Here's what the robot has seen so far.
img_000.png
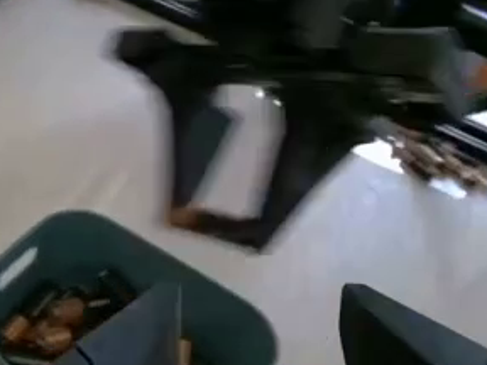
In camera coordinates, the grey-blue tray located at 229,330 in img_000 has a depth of 0.321 metres.
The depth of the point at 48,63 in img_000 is 0.526 metres.
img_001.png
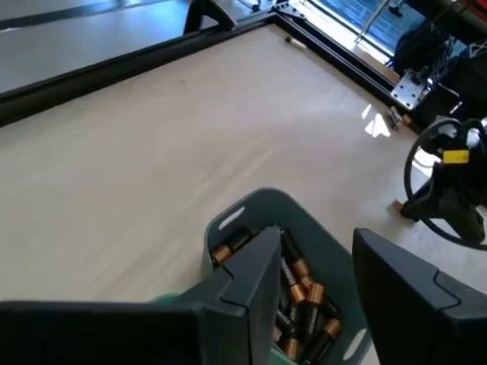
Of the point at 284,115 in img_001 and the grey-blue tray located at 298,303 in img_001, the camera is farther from the point at 284,115 in img_001.
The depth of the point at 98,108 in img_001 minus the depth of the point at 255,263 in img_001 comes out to 0.298 metres.
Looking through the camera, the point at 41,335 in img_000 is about 0.287 metres away.
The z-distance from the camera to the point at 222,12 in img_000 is 0.250 metres.
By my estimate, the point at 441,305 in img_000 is 0.474 metres from the camera.
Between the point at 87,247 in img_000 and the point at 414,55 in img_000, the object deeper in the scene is the point at 87,247 in img_000.
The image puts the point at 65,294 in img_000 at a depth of 0.317 metres.
